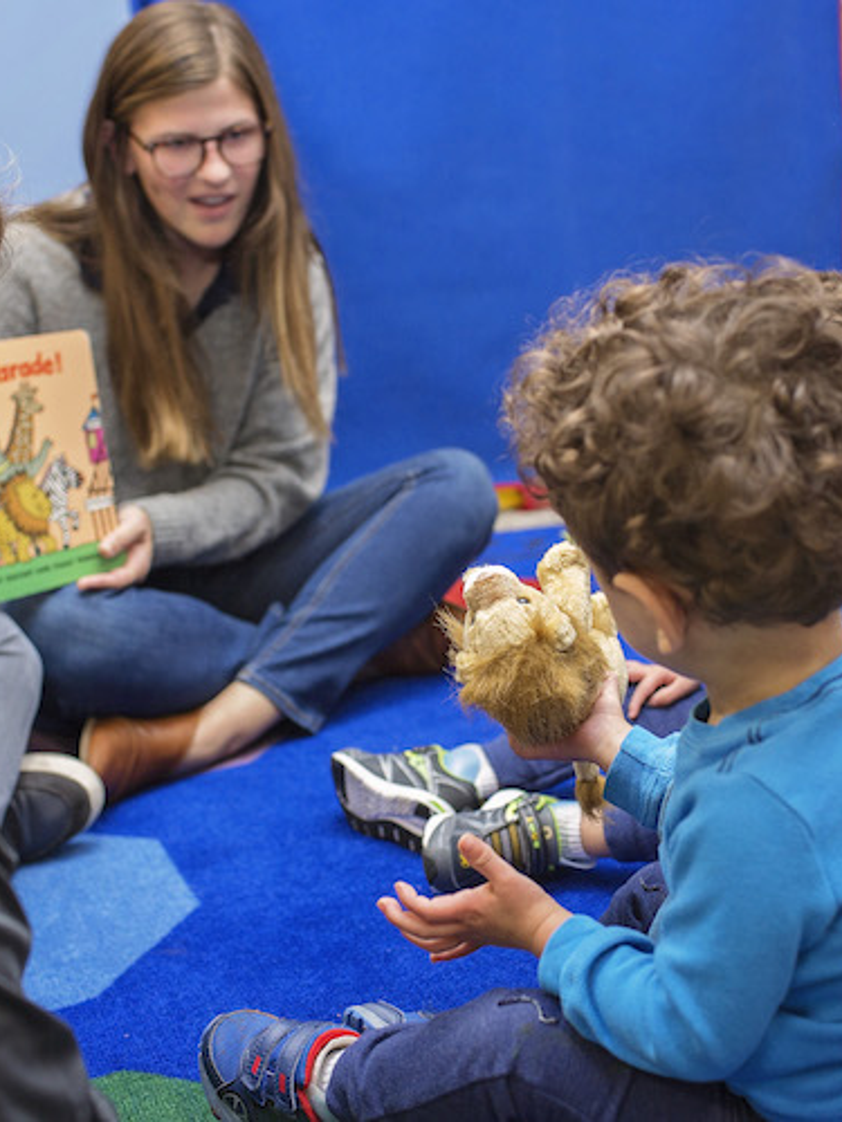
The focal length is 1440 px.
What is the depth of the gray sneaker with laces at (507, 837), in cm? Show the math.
Edge pixels: (420, 852), (558, 833)
True span across the view ≈ 13.0 cm
Span in pixels = sqrt((558 - 420)^2 + (852 - 833)^2) = 139 px
Distance from the camera = focal length * true span / span in pixels = 1440 * 13.0 / 139 = 134.7 cm
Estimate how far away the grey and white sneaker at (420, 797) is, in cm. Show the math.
Edge pixels: (336, 794), (497, 786)
True span across the view ≈ 16.7 cm
Span in pixels = sqrt((497 - 336)^2 + (794 - 786)^2) = 161 px
Distance from the camera = focal length * true span / span in pixels = 1440 * 16.7 / 161 = 149.4 cm
